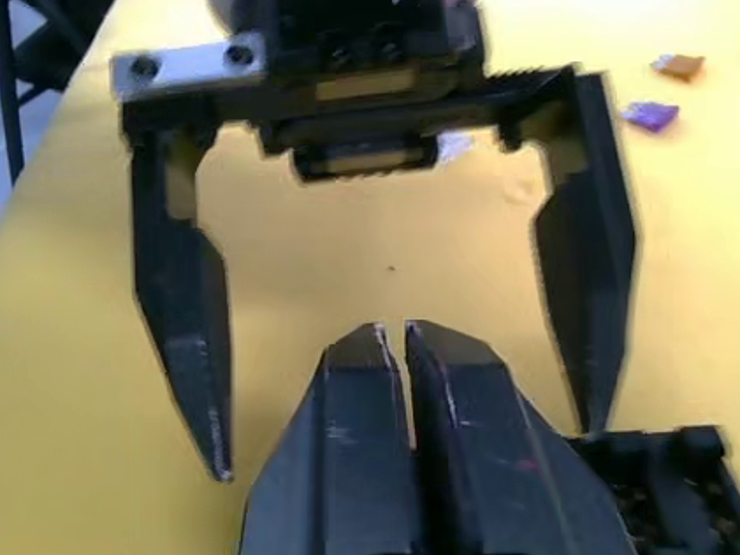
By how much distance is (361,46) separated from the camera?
0.131 metres

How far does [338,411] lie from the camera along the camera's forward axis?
0.071 meters

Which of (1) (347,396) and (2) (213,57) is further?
(2) (213,57)

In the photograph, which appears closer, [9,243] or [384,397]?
[384,397]

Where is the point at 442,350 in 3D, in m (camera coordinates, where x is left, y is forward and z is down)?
(-0.008, 0.082, 0.009)

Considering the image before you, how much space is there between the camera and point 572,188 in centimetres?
13.9

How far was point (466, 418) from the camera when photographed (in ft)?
0.226

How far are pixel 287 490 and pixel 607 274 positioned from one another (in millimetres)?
86

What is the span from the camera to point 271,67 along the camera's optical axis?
0.429 feet

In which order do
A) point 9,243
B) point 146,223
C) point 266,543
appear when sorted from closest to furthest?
1. point 266,543
2. point 146,223
3. point 9,243

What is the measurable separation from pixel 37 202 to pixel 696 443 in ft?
0.757

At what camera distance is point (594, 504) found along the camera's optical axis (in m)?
0.064

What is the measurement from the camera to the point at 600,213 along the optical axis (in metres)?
0.133

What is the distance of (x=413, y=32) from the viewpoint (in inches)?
5.12

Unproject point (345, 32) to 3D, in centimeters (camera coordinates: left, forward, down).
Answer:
(0.5, 13.1, -4.6)

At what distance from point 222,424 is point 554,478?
0.075 meters

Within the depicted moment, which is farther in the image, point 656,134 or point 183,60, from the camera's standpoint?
point 656,134

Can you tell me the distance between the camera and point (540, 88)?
0.149 metres

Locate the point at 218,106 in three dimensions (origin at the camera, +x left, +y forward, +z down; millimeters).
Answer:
(31, 140, -35)

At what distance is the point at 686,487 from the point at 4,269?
0.208 metres

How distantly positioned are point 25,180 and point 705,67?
299mm

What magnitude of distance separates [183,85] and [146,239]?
0.105 feet

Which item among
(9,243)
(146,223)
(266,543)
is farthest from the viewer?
(9,243)
